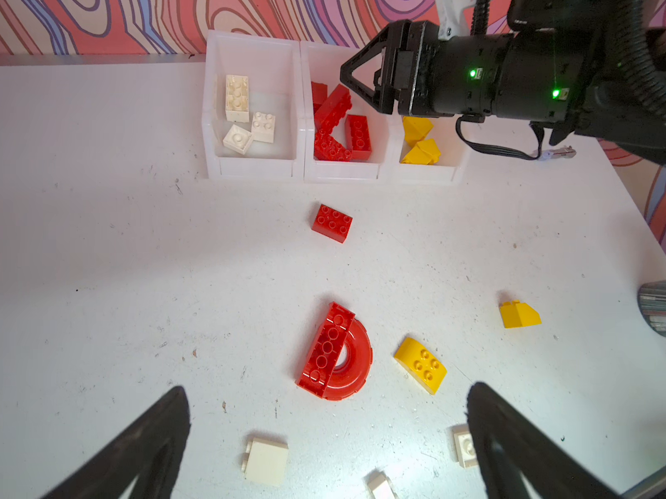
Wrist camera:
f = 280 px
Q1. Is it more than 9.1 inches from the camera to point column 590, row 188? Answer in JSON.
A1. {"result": true}

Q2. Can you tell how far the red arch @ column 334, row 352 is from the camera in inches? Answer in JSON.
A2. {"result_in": 13}

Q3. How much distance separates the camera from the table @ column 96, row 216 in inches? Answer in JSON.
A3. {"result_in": 13}

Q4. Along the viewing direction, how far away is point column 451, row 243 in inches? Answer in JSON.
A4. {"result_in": 17}

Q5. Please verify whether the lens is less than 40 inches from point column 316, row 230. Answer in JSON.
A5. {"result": true}

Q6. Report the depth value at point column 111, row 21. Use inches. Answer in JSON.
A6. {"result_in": 15}

